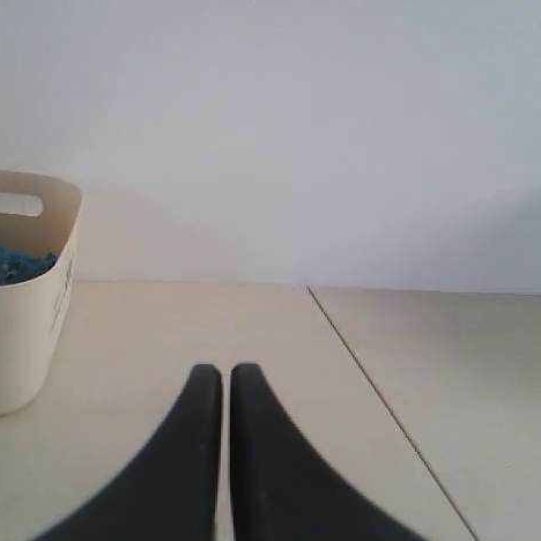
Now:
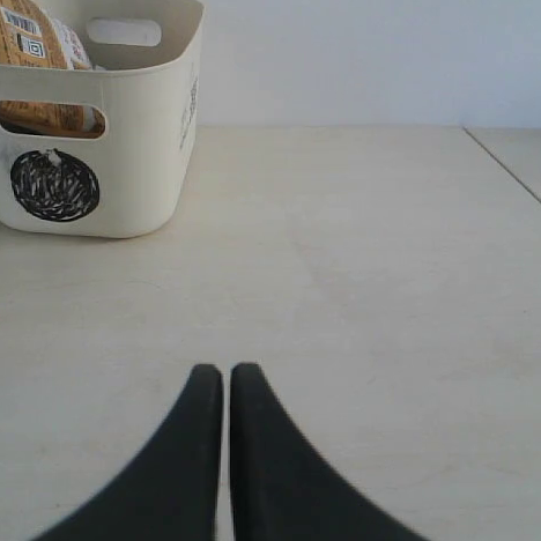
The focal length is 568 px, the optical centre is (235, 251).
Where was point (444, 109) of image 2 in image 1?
[292, 272]
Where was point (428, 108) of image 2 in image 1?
[278, 271]
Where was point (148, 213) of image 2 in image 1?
[16, 393]
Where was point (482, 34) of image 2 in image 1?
[319, 218]
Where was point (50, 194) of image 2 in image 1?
out of view
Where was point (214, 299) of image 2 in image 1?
[72, 484]
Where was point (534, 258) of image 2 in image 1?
[351, 427]
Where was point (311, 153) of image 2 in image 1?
[176, 313]
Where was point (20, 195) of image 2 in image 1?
out of view
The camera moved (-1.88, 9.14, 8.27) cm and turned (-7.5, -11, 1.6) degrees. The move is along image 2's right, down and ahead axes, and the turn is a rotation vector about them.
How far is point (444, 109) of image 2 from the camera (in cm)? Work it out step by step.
Match in image 1: (292, 272)
Lens distortion: small
Corrected for the turn = (292, 272) rotated by (7.5, 11, -1.6) degrees = (406, 193)
Shift in y = 193 − 109 = 84 px
Pixels from centre = 193 − 251 = -58 px
Depth = (focal length × move down − pixels from centre × move ahead) / shift = (568 × 9.14 − (-58) × 8.27) / 84 = (5191.52 − (-479.66)) / 84 = 5671.18 / 84 = 67.5 cm
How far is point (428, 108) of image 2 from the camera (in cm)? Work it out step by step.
Match in image 1: (278, 271)
Lens distortion: small
Corrected for the turn = (278, 271) rotated by (7.5, 11, -1.6) degrees = (391, 193)
Shift in y = 193 − 108 = 85 px
Pixels from centre = 193 − 251 = -58 px
Depth = (focal length × move down − pixels from centre × move ahead) / shift = (568 × 9.14 − (-58) × 8.27) / 85 = (5191.52 − (-479.66)) / 85 = 5671.18 / 85 = 66.7 cm
